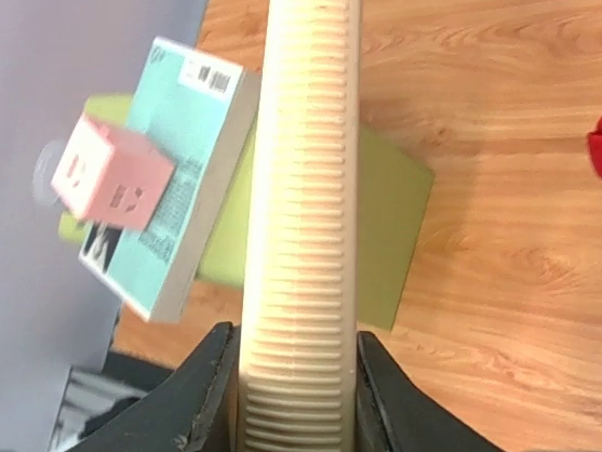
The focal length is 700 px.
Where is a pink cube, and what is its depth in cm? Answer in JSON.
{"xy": [112, 172], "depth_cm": 50.0}
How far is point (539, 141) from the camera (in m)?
0.581
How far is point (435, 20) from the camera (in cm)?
68.4
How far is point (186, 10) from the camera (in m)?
0.986
